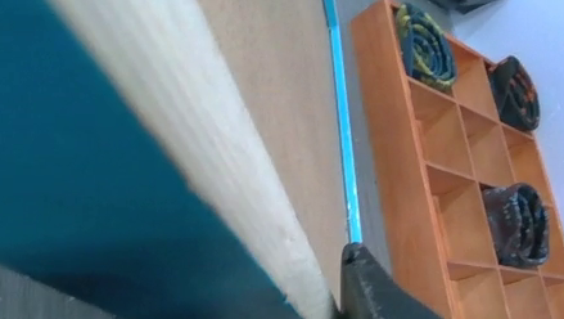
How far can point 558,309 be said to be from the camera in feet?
1.829

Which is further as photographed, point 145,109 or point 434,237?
point 434,237

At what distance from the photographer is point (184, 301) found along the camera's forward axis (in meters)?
0.078

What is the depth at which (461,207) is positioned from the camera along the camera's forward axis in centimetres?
51.1

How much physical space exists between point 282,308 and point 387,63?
450 mm

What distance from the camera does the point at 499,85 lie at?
2.025 ft

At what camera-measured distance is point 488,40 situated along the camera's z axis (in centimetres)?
72.5

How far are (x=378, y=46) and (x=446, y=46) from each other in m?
0.081

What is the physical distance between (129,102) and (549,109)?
68.8cm

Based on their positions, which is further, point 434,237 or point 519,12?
point 519,12

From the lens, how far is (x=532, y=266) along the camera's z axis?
1.647ft

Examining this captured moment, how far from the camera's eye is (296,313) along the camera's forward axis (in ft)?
0.278

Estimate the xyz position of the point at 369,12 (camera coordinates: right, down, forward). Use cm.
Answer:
(8.5, -14.2, 54.0)

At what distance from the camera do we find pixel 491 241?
48.8 cm

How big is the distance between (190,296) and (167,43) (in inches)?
1.54

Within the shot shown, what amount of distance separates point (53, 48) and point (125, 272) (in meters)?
0.036

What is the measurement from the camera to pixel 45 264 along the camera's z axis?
66 mm

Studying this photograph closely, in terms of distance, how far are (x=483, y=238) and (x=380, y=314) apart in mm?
436

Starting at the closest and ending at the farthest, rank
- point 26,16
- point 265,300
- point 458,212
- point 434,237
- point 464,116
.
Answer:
point 26,16 < point 265,300 < point 434,237 < point 458,212 < point 464,116

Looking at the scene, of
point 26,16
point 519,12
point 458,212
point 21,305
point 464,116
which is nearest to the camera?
point 26,16

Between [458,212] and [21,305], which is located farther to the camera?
[458,212]

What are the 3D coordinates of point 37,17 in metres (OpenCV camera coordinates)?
(-0.017, -0.010, 0.039)

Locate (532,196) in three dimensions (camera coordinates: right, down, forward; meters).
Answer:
(0.241, 0.035, 0.523)
